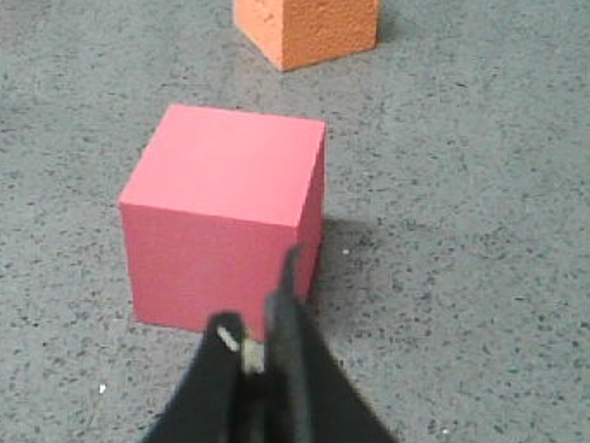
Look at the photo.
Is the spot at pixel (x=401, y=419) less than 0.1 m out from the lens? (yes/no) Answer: no
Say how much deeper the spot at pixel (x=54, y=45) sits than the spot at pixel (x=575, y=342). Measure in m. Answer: 0.15
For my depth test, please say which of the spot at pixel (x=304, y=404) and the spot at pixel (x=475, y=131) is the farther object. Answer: spot at pixel (x=475, y=131)
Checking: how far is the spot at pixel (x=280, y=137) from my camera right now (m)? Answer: 0.31
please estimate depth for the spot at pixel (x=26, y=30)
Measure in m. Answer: 0.49
